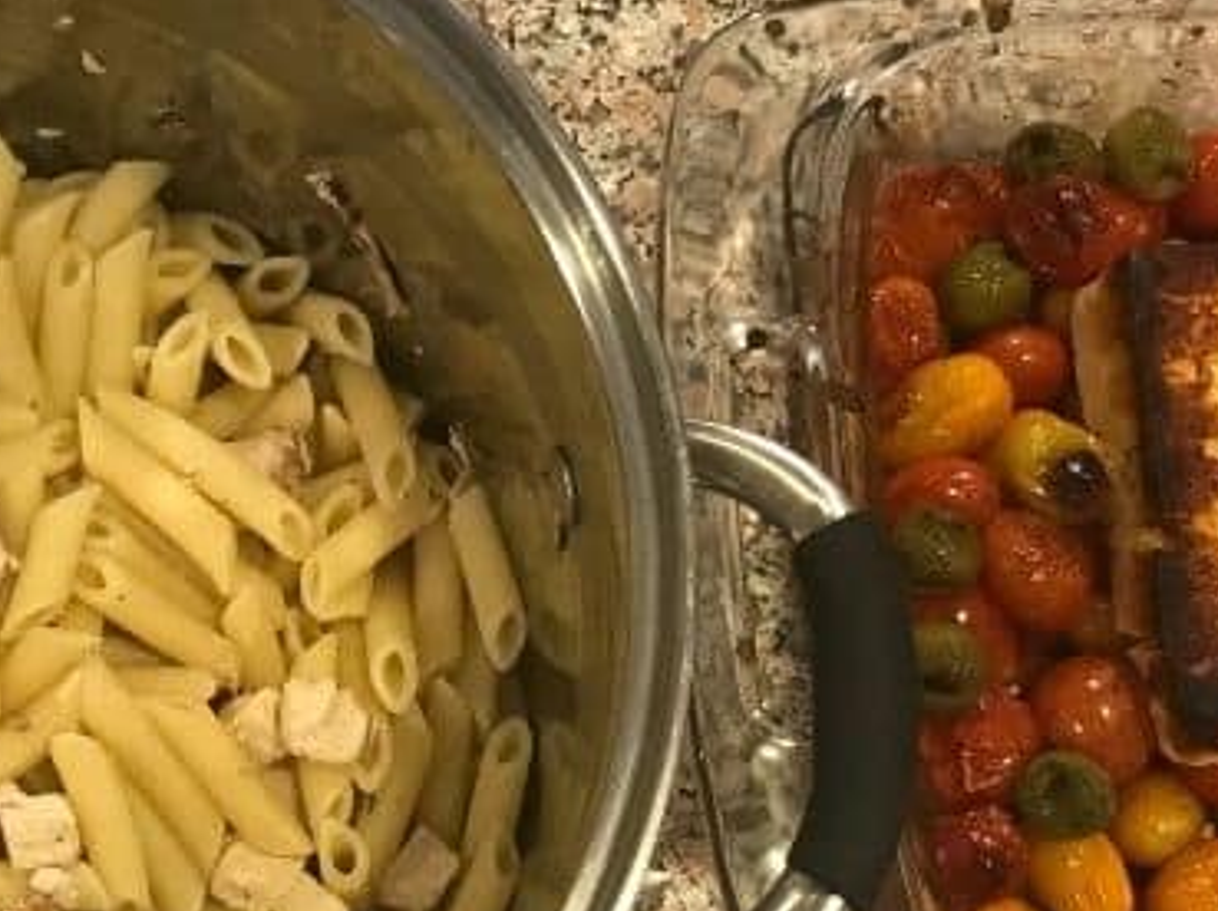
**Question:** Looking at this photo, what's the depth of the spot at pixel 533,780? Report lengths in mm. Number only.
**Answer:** 718

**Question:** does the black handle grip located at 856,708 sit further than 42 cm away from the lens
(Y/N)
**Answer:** Y

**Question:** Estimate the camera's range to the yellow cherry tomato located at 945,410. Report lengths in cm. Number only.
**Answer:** 73.6

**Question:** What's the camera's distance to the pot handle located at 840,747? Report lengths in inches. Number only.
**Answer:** 25.4

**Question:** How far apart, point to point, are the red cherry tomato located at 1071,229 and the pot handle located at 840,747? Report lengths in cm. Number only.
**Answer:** 15.1

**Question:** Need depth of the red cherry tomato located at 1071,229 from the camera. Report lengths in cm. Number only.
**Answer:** 74.7

